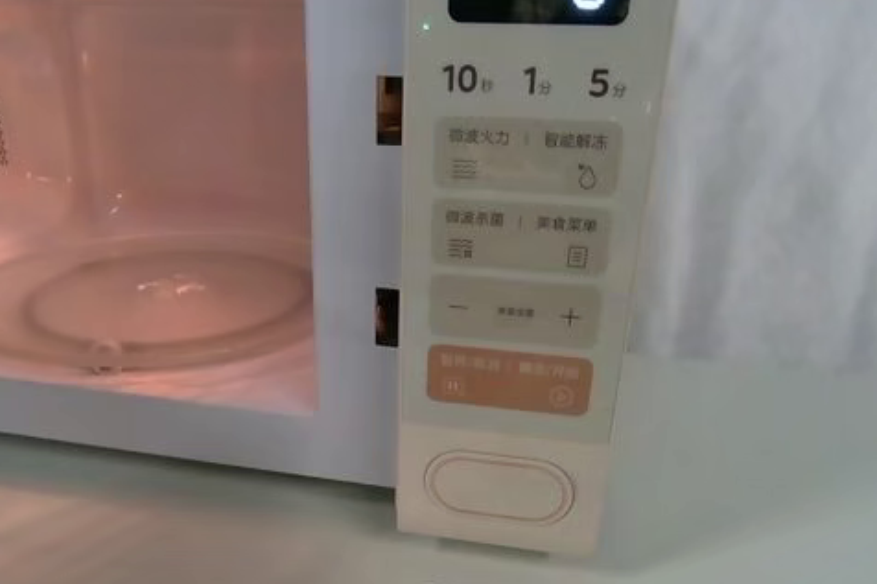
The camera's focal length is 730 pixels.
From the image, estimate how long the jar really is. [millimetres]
jar not visible

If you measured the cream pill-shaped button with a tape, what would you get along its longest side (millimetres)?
approx. 57 mm

